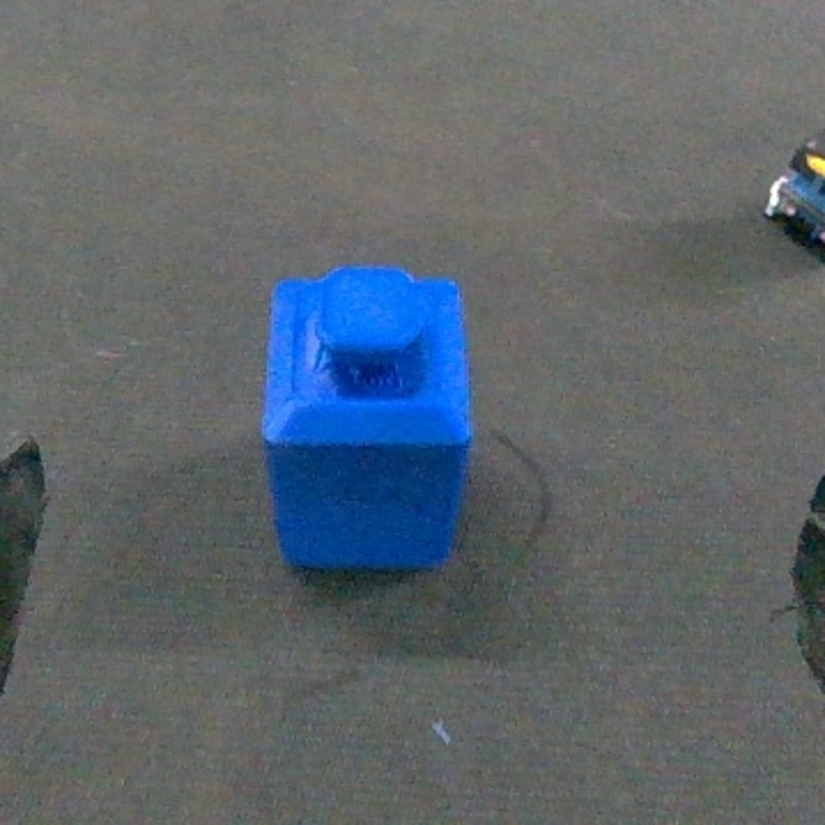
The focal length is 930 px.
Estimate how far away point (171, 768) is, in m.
0.221
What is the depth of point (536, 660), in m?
0.236
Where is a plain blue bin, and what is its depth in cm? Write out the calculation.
Pixel: (364, 421)
Endpoints: (263, 418), (469, 418)
Span in the image = 469 - 263 = 206 px
Physical span ≈ 4.5 cm
Depth = focal length · physical span / span in the image = 930 · 4.5 / 206 = 20.3 cm
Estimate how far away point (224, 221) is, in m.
0.340
